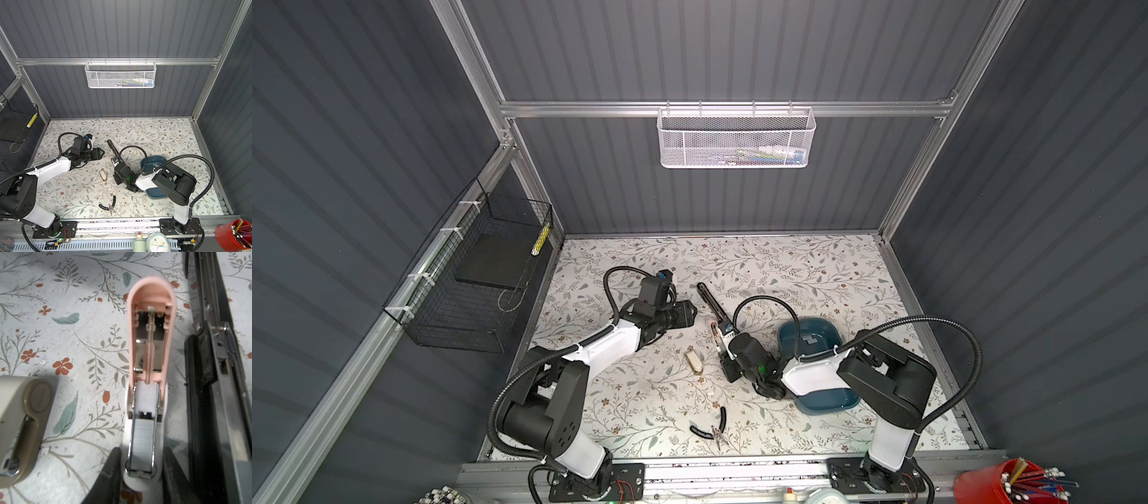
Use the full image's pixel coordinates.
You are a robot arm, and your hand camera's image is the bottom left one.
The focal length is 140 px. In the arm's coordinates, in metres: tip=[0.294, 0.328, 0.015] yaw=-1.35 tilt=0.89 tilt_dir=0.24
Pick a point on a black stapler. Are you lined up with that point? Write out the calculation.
Black stapler: pixel (220, 382)
Going straight down, the gripper lands at: (140, 455)
Offset right in the picture ≈ 0.050 m
Offset up in the picture ≈ 0.038 m
Picture right, in the arm's axes = (cos(yaw), sin(yaw)) = (cos(-1.35), sin(-1.35)) = (0.219, -0.976)
Picture up, in the arm's axes = (-sin(yaw), cos(yaw)) = (0.976, 0.219)
Move = offset right × picture right + offset up × picture up = 0.050 × (0.219, -0.976) + 0.038 × (0.976, 0.219) = (0.048, -0.040) m
New position = tip + move = (0.294, 0.328) + (0.048, -0.040) = (0.342, 0.288) m
Distance to move = √(0.048² + (-0.040)²) = 0.062 m
Lined up (within 0.02 m)? 0.062 ≥ 0.02, so no
